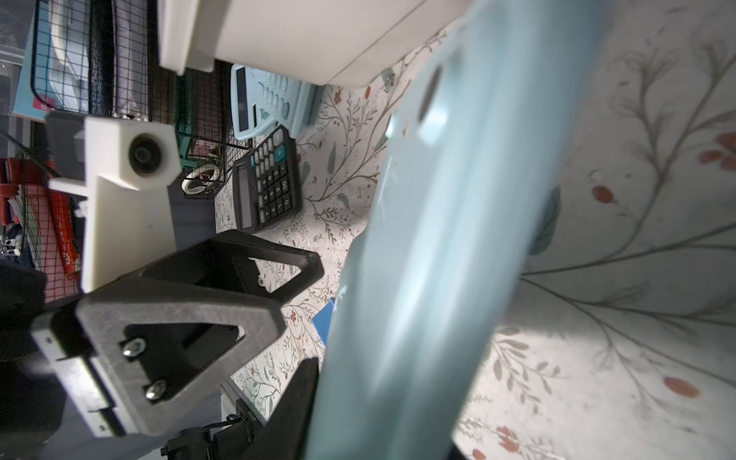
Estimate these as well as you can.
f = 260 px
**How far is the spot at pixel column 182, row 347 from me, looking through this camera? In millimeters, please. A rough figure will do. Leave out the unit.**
125

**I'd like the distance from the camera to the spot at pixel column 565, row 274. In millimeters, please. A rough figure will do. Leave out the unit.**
123

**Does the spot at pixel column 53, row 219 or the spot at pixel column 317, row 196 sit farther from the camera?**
spot at pixel column 53, row 219

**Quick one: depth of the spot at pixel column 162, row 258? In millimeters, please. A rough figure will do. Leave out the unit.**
141

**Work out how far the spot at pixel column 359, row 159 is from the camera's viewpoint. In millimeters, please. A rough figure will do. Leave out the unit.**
243

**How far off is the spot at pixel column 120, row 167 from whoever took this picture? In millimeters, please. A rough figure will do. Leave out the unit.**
122

